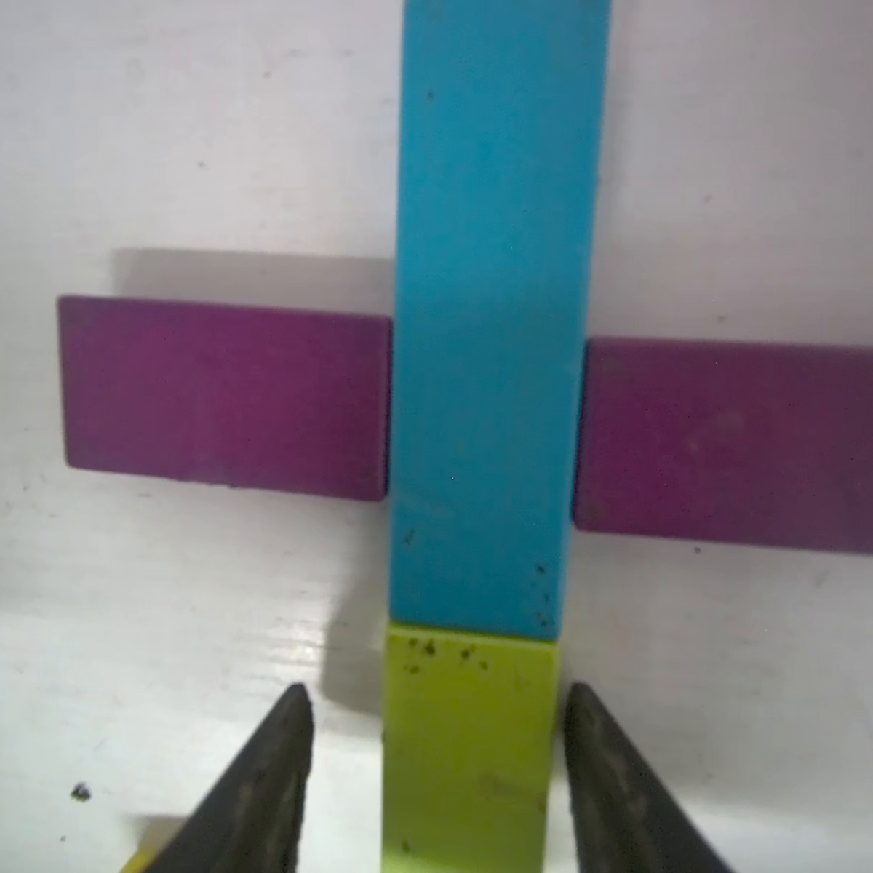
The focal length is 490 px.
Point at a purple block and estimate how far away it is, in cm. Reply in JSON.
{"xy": [225, 397], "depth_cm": 7.6}
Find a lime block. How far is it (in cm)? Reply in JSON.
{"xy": [469, 748], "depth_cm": 7.9}
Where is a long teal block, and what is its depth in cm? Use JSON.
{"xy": [493, 302], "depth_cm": 6.8}
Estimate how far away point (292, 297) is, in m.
0.085
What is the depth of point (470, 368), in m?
0.069
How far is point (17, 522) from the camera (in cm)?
10.0
